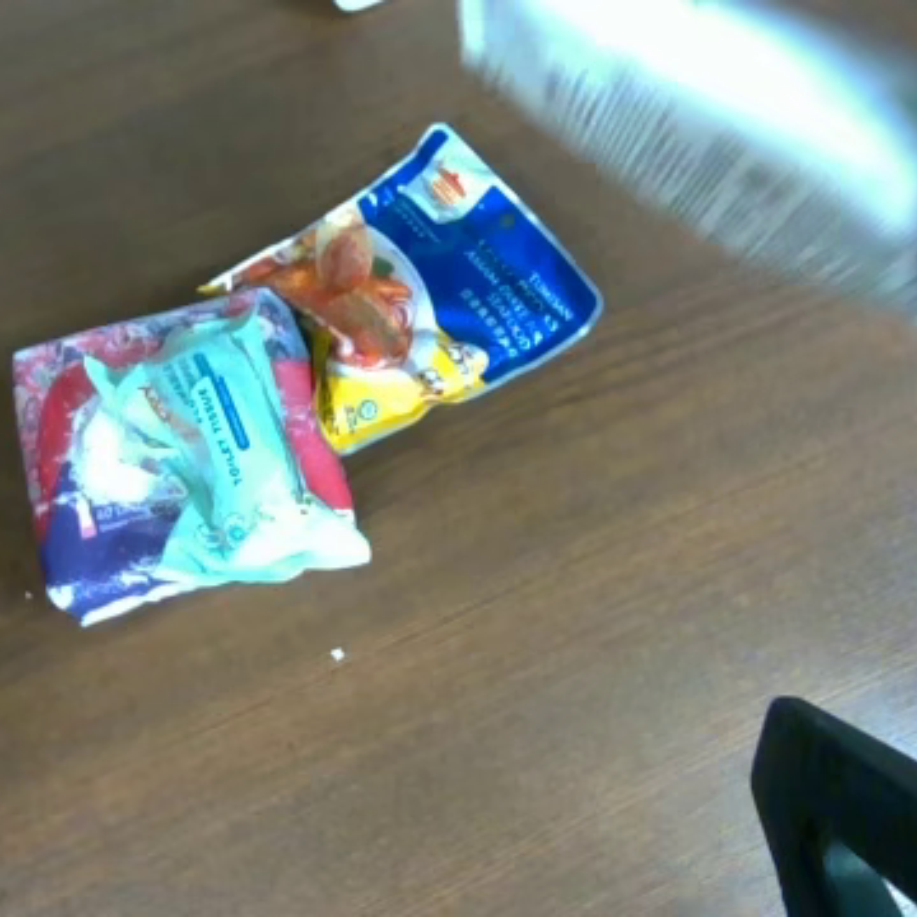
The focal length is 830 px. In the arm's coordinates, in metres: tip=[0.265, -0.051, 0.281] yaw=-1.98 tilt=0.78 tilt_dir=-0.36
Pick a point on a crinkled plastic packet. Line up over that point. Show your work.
Crinkled plastic packet: at (439, 291)
Spot straight below the gripper: (379, 741)
Offset right in the image ≈ 0.031 m
Offset up in the image ≈ 0.214 m
Image right, in the arm's axes = (cos(yaw), sin(yaw)) = (cos(-1.98), sin(-1.98)) = (-0.398, -0.917)
Image up, in the arm's axes = (-sin(yaw), cos(yaw)) = (0.917, -0.398)
Move = offset right × image right + offset up × image up = 0.031 × (-0.398, -0.917) + 0.214 × (0.917, -0.398) = (0.184, -0.114) m
Goal = tip + move = (0.265, -0.051) + (0.184, -0.114) = (0.449, -0.165) m
Distance to move = √(0.184² + (-0.114)²) = 0.216 m
Already lined up (within 0.02 m)? 0.216 ≥ 0.02, so no
